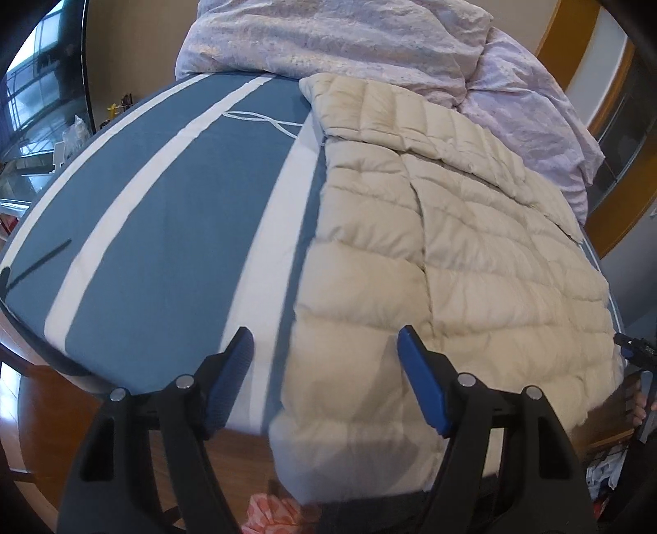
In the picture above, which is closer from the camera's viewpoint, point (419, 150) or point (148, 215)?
point (148, 215)

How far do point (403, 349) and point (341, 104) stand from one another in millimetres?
251

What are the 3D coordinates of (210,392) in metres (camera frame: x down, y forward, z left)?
(0.040, 0.069, 0.038)

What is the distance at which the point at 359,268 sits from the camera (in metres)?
0.132

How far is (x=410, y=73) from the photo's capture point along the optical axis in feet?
1.245

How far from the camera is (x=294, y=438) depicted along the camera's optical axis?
0.274ft

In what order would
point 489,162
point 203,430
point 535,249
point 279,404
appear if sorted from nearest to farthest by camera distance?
1. point 203,430
2. point 279,404
3. point 535,249
4. point 489,162

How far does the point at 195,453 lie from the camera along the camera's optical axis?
45mm

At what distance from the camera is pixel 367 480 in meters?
0.078

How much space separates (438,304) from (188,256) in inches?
6.09

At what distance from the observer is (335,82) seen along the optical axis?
261 millimetres

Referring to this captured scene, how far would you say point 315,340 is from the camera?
10.5 centimetres

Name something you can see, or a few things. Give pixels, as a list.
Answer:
- crumpled lilac duvet (349, 37)

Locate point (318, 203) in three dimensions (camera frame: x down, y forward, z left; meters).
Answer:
(-0.051, 0.196, 0.007)

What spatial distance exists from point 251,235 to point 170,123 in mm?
213

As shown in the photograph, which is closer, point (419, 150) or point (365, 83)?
point (419, 150)

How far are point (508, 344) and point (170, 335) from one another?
200mm

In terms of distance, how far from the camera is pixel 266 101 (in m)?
0.299
